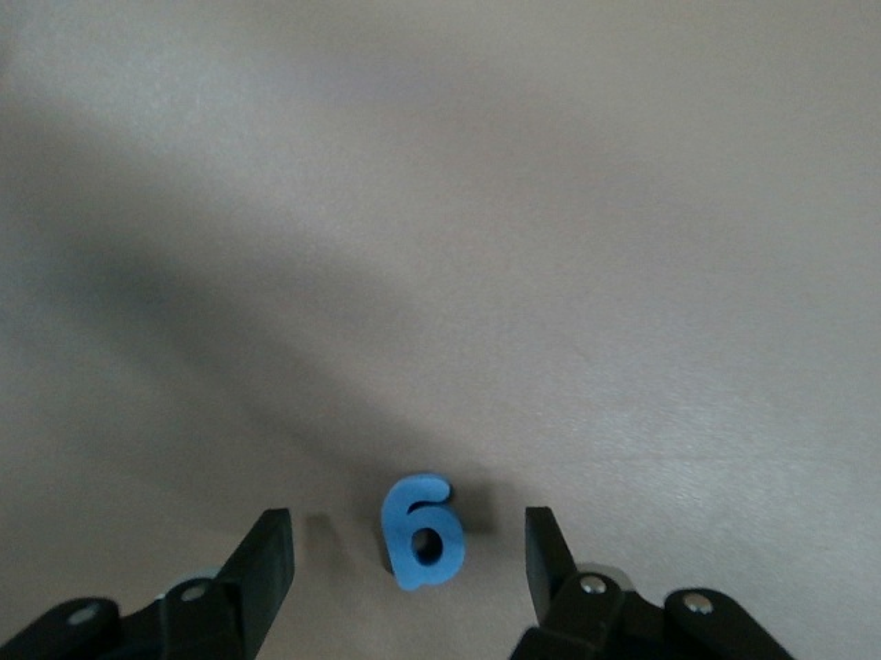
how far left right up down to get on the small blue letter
right 0.4 centimetres, then down 0.5 centimetres
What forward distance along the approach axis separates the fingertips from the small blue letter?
0.7 centimetres
